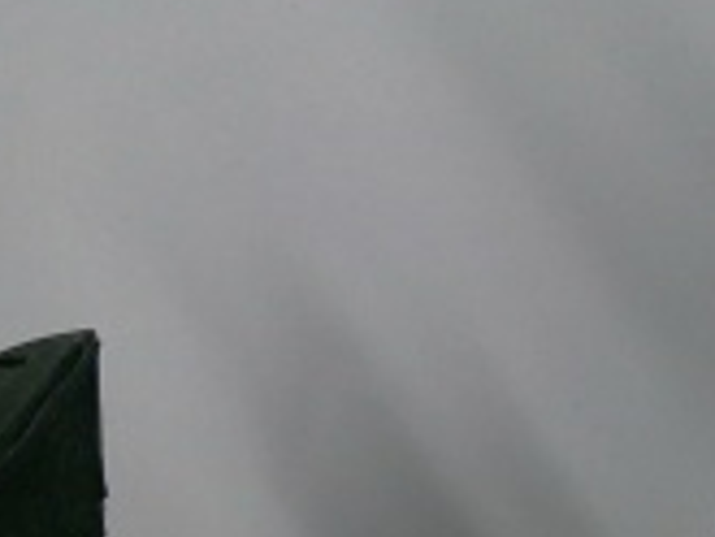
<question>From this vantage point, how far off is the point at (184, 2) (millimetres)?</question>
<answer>172 millimetres</answer>
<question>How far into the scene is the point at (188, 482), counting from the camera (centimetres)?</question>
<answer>14.8 centimetres</answer>
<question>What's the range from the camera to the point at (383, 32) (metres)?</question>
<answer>0.165 metres</answer>
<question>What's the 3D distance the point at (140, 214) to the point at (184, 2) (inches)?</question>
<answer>1.6 inches</answer>
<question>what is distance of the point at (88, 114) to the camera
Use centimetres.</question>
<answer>16.8 centimetres</answer>
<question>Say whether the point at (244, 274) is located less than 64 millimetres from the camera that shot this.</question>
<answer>no</answer>
